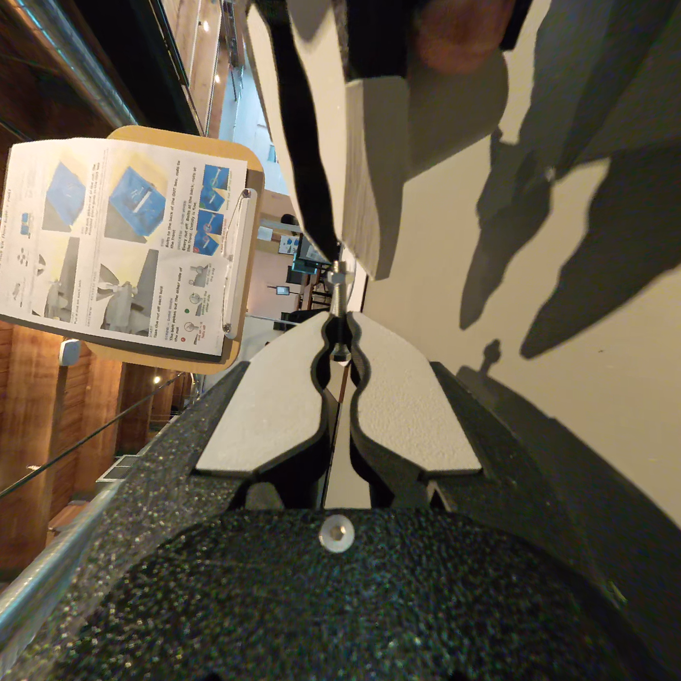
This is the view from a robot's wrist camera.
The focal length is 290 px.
[request] Camera distance of pixel (428, 115)?
[A] 8.0 centimeters
[B] 12.8 centimeters
[C] 20.5 centimeters
[reply] A
[request] Does pixel (361, 262) sit beyond the 4.6 centimeters mark from the camera?
[A] Yes
[B] No
[reply] A
[request] For this image, is the camera closer to pixel (540, 178) or not, when compared with pixel (70, 456)?
[A] No
[B] Yes
[reply] B
